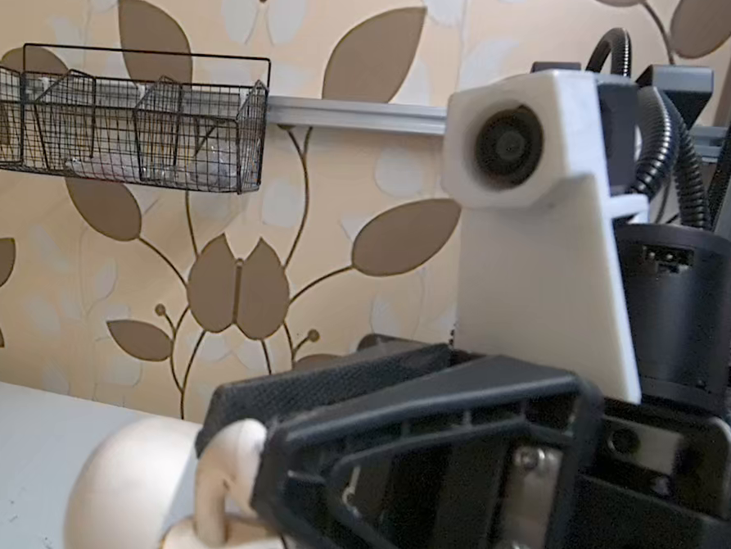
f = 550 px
How far back from the lens is the white earbud at 226,479?
A: 20.5cm
B: 9.8cm
C: 42.9cm
B: 9.8cm

what's the real distance the point at 300,313 to the white earbud at 226,479
A: 116.1cm
B: 67.8cm
B: 67.8cm

Looking at this photo, what's the depth of the point at 196,224?
A: 75.1cm
B: 8.3cm
C: 36.1cm
D: 17.3cm
A: 75.1cm

How far is the point at 416,514 from where the picture was taken?
A: 9.9cm
B: 22.3cm
C: 14.9cm
C: 14.9cm

Please report the distance between the lens and the point at 300,313.
A: 77.2cm
B: 26.4cm
C: 54.0cm
D: 37.8cm
A: 77.2cm

How far is the point at 290,461 from me, looking through this camera?
A: 5.9cm
B: 9.9cm
B: 9.9cm

